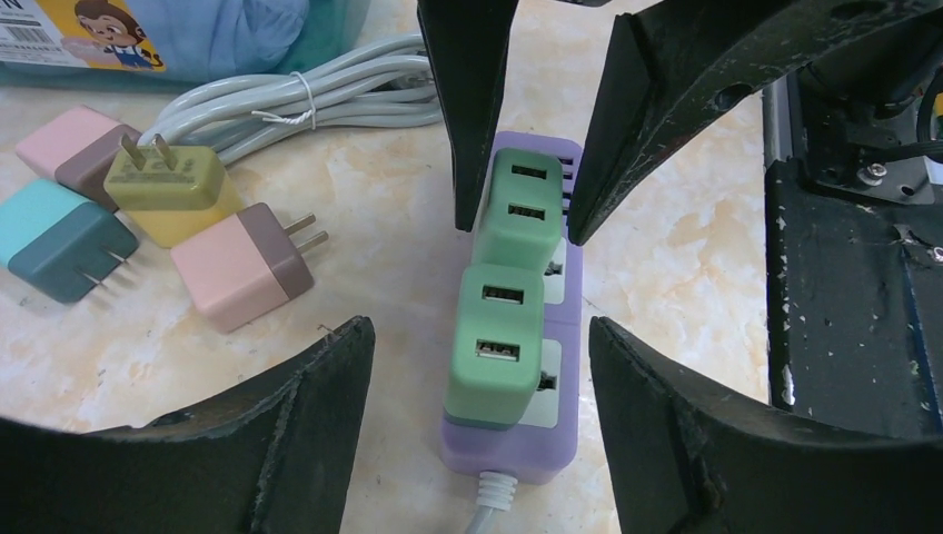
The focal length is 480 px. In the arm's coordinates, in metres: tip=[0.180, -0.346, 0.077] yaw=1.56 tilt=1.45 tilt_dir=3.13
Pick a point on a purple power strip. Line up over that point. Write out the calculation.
Purple power strip: pixel (510, 454)
Where the gripper would land: (479, 329)
Offset right in the image: about 0.011 m
Offset up in the image: about -0.029 m
Image right, in the arm's axes = (cos(yaw), sin(yaw)) = (cos(1.56), sin(1.56)) = (0.011, 1.000)
Image up, in the arm's axes = (-sin(yaw), cos(yaw)) = (-1.000, 0.011)
Move = offset right * image right + offset up * image up = 0.011 * (0.011, 1.000) + (-0.029) * (-1.000, 0.011) = (0.029, 0.011) m
Goal = tip + move = (0.180, -0.346) + (0.029, 0.011) = (0.209, -0.335) m
Length of the move = sqrt(0.029^2 + 0.011^2) = 0.031 m
Lined up before the move (within 0.02 m)? 0.031 >= 0.02, so no
